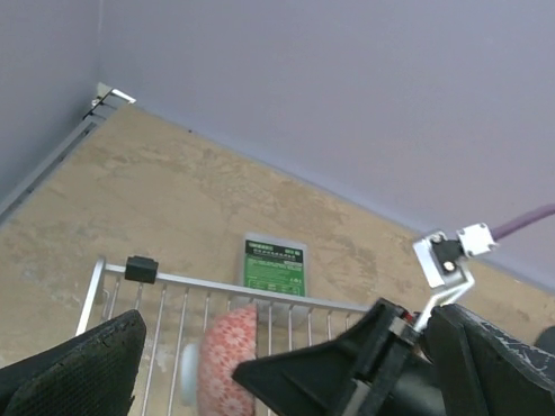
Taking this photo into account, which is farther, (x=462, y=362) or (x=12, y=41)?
(x=12, y=41)

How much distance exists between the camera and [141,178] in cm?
67.7

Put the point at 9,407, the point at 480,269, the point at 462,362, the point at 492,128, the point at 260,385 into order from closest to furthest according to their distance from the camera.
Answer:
the point at 9,407
the point at 462,362
the point at 260,385
the point at 492,128
the point at 480,269

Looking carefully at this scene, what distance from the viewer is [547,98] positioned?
606mm

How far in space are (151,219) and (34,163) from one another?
175 millimetres

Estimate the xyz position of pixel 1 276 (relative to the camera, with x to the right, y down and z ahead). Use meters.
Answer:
(-0.288, 0.072, 0.529)

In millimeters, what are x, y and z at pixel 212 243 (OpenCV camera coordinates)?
(-83, 47, 638)

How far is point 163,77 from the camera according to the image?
0.746 metres

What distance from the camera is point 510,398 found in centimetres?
8.7

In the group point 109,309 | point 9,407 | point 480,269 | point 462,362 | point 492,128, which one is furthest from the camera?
point 480,269

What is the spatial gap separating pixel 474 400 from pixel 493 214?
704mm

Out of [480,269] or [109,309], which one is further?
[480,269]

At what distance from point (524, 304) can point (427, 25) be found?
45.8cm

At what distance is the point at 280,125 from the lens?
0.744 metres

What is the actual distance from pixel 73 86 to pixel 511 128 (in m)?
0.613

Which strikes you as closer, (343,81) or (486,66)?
(486,66)

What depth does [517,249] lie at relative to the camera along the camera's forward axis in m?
0.772

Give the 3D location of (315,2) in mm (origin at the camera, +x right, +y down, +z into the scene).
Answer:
(49, -256, 616)

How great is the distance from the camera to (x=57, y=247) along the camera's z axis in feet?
1.870

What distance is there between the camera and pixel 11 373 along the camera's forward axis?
3.75 inches

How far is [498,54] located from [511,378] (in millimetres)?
599

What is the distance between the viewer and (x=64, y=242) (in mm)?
577

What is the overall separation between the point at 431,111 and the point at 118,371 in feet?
2.031
